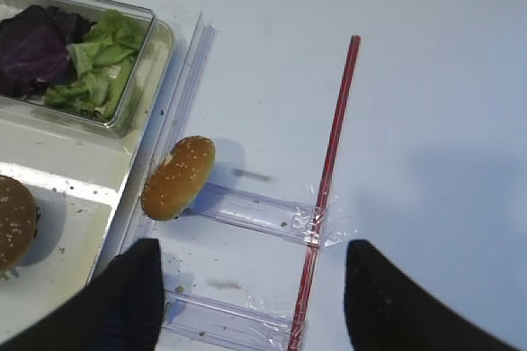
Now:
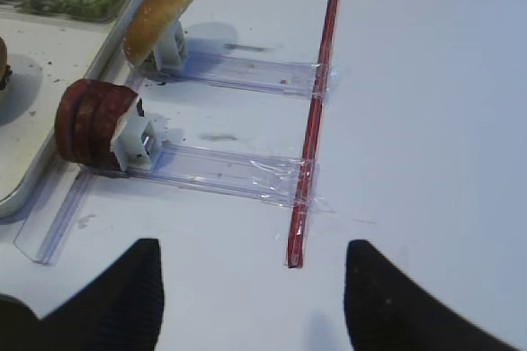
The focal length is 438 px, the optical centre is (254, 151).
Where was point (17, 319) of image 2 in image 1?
out of view
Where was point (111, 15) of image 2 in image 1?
[125, 129]
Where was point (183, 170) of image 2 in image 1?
[194, 321]
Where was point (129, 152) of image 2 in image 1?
hidden
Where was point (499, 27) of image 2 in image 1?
[493, 164]
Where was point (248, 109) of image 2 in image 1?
[251, 253]
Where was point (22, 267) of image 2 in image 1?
out of view
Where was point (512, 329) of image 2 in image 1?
out of view
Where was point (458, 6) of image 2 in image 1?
[459, 133]
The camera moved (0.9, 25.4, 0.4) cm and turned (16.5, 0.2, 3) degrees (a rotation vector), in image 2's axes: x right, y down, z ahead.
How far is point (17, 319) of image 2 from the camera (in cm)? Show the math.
Match in image 1: out of view, so can't triangulate
Depth ≈ 28.6 cm
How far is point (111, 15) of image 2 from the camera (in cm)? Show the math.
Match in image 1: (125, 129)
Lens distortion: small
Without the rotation = (125, 129) rotated by (-16.5, -0.2, -3) degrees = (122, 264)
Disparity in y = 264 − 15 = 249 px
Pixels from centre = 264 − 151 = 113 px
Depth = (focal length × move down − pixels from centre × move ahead) / disparity = (438 × 25.4 − 113 × 0.4) / 249 = (11125.2 − 45.2) / 249 = 11080 / 249 = 44.5 cm
